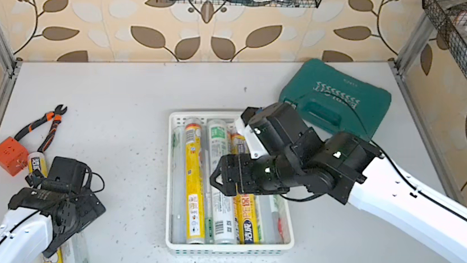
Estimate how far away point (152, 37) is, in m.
1.194
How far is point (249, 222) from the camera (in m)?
0.881
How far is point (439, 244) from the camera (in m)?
0.464
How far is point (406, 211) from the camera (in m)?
0.473
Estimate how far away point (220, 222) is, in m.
0.831
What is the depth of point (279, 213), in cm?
89.5
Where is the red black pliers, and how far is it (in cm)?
(55, 116), 109.5 cm
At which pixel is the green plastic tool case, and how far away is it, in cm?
(329, 96), 108.9 cm
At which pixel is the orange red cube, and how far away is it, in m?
(9, 154), 0.969 m
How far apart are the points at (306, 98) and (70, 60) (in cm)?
69.8
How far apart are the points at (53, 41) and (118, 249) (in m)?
0.630
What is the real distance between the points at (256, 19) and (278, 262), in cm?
62.5
